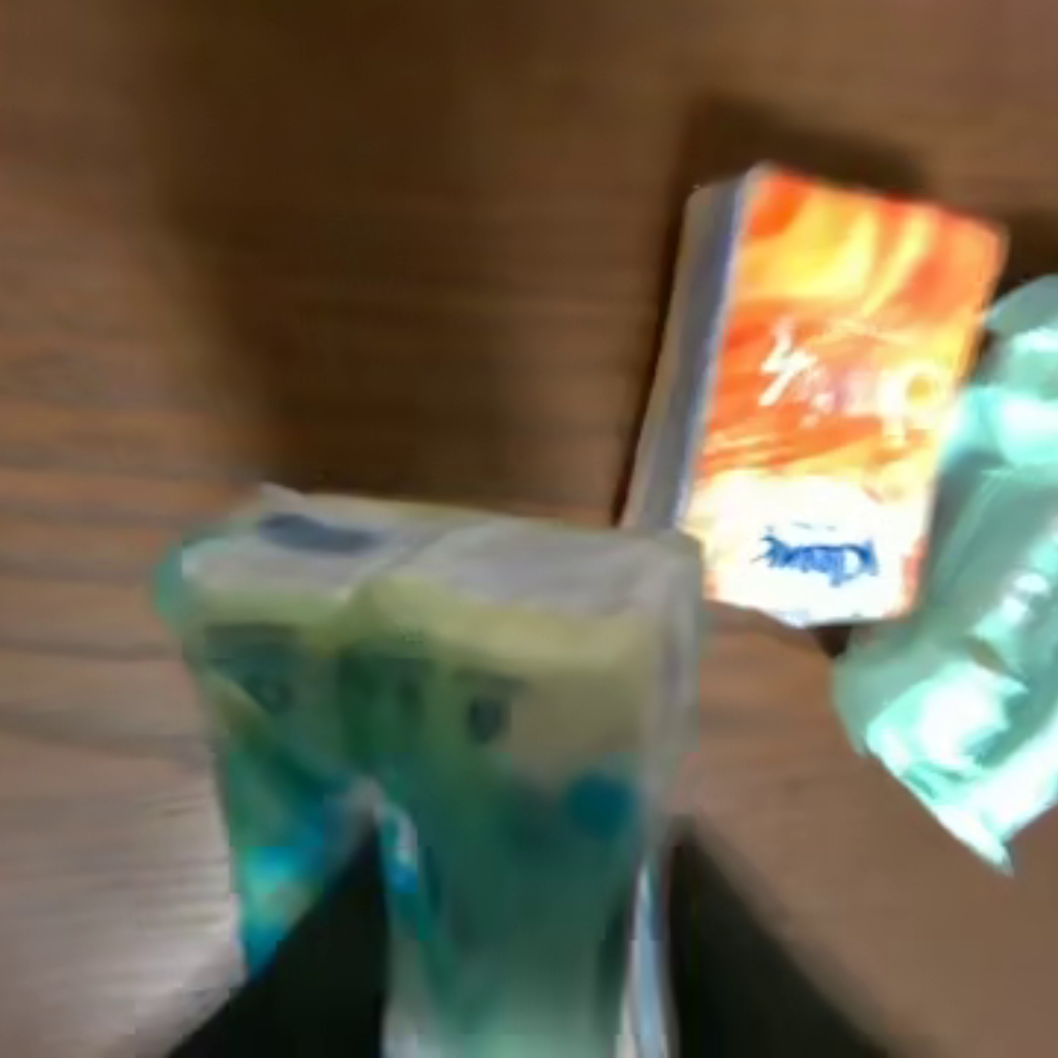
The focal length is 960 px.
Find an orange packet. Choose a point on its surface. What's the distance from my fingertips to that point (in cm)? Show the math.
Where the fingertips would meet: pixel (509, 868), depth ≈ 9.5 cm
Orange packet: pixel (836, 280), depth ≈ 16.1 cm
Forward = object depth - fingertip depth = 16.1 - 9.5 = 6.6 cm
Right of the fingertips ≈ 5.5 cm
Down from the fingertips ≈ -7.6 cm
Straight-line distance = √(forward² + right² + down²) = √(6.6² + 5.5² + (-7.6)²) = 11.5 cm
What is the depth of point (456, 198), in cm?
17.3
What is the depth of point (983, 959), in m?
0.233
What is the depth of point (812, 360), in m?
0.162
